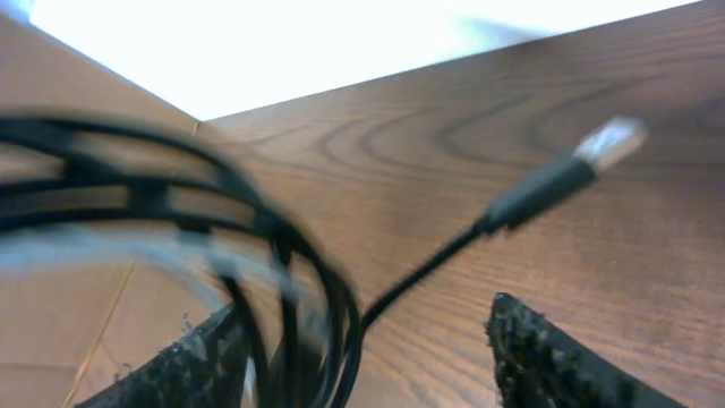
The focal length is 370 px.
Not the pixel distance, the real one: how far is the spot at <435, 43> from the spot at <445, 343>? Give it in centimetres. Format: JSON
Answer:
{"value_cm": 31.5}
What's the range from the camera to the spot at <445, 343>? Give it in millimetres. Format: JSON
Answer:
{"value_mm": 302}
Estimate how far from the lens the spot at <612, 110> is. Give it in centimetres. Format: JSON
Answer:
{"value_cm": 29.0}
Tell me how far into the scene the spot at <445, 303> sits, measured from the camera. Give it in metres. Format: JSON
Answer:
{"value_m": 0.316}
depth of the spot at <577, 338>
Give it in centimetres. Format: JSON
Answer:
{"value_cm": 24.7}
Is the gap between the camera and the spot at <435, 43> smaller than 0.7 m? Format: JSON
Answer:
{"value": true}
